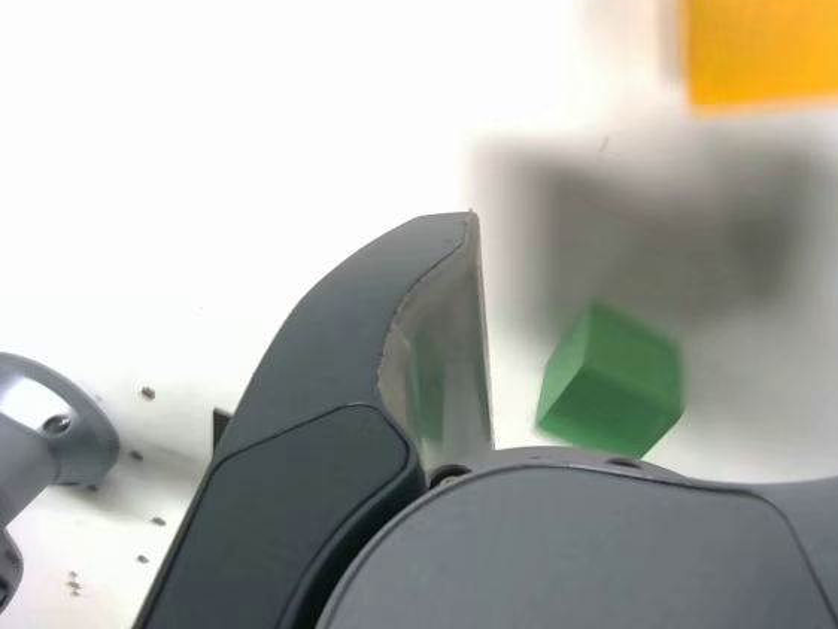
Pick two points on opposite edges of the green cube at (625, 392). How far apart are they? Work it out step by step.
True size ~ 5.7 cm
Edges: (549, 358), (681, 417)
Size in pixels = sqrt((681 - 549)**2 + (417 - 358)**2) = 145 px
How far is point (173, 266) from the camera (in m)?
0.274
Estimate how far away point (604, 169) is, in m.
0.202
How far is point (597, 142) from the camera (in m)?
0.198
